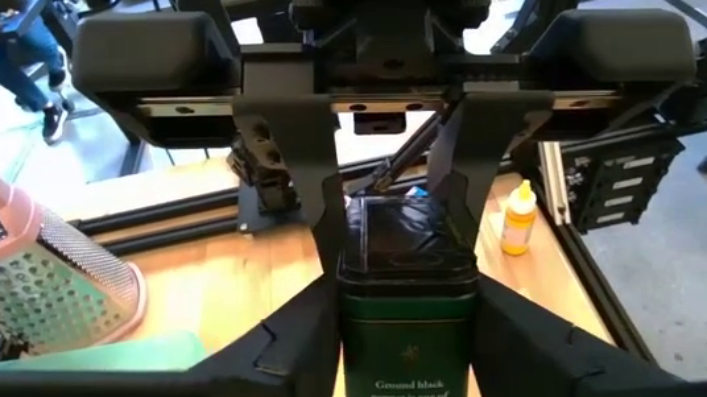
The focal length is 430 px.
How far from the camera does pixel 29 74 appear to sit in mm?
2565

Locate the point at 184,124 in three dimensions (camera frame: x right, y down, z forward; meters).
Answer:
(-0.067, -0.029, 0.172)

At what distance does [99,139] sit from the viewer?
7.918 ft

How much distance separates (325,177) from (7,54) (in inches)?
113.20

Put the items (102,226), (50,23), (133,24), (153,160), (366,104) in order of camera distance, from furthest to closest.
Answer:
1. (153,160)
2. (50,23)
3. (102,226)
4. (366,104)
5. (133,24)

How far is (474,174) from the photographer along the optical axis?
135 mm

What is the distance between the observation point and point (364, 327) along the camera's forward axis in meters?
0.09

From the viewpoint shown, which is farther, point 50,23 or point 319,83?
point 50,23

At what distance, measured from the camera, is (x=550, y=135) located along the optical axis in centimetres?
17.9

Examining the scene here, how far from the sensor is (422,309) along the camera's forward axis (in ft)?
0.29

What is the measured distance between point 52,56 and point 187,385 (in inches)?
118.20

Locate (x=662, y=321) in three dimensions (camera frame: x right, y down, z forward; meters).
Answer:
(0.927, 0.367, 1.236)

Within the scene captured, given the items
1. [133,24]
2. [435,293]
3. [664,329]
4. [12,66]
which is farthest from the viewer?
[12,66]

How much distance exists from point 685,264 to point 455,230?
64.31 inches

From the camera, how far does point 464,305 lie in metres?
0.09

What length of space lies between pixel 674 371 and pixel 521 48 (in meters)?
1.18

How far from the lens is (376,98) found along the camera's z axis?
0.488 ft

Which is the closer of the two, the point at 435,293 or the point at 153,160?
the point at 435,293

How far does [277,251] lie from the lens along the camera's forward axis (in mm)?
602

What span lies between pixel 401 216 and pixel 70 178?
258.1cm

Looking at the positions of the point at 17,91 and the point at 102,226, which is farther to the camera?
the point at 17,91

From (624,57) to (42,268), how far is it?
0.54 m

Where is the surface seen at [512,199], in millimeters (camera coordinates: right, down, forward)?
(180, 2, 479)
